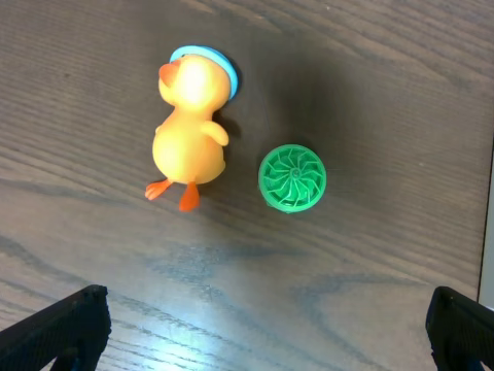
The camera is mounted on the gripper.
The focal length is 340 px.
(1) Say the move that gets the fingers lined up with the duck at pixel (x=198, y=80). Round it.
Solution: 0.05 m left and 0.04 m up, then it's aligned.
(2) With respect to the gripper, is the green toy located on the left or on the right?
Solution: The green toy? right.
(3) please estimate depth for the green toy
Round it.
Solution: Its depth is about 0.25 m.
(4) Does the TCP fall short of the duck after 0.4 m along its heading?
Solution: No
